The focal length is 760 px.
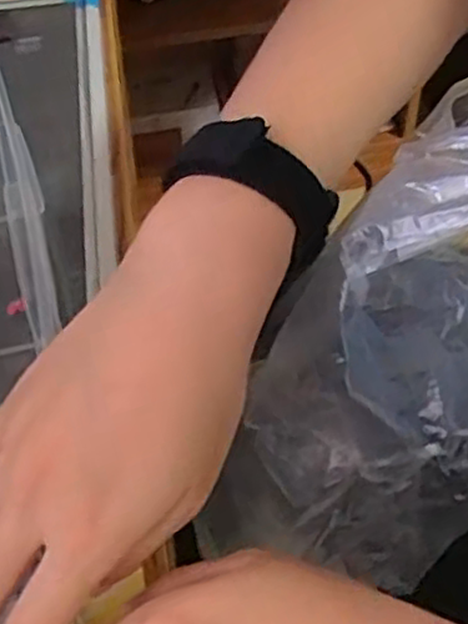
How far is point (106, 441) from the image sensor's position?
23.8cm

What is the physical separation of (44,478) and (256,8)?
0.909 m

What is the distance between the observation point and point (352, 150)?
11.72 inches

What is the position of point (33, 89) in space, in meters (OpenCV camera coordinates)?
(-0.126, -0.140, 0.477)

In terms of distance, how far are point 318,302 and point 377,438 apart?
0.065 metres

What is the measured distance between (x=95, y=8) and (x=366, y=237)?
33.8 centimetres

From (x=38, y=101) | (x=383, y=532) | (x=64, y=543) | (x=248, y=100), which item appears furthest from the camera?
(x=38, y=101)

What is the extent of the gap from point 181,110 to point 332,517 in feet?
3.515

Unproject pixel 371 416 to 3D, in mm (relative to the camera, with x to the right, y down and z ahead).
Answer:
(55, 41, 305)

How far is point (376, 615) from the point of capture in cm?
24.0

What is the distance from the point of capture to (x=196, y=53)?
4.280 ft

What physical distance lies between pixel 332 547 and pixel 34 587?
16.7 centimetres

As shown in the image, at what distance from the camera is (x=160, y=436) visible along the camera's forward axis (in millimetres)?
238

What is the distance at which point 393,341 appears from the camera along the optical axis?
0.308m

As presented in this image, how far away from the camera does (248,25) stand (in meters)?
1.048

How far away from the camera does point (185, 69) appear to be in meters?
1.308

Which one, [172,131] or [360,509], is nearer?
[360,509]

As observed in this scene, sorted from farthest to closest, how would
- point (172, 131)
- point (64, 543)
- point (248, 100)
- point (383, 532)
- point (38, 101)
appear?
point (172, 131), point (38, 101), point (383, 532), point (248, 100), point (64, 543)

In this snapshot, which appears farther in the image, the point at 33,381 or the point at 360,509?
the point at 360,509

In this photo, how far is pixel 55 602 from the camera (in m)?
0.250

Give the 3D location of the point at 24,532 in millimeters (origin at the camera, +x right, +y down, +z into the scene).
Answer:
(-64, 67, 249)

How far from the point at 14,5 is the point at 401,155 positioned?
363 mm

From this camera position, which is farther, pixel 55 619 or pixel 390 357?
pixel 390 357
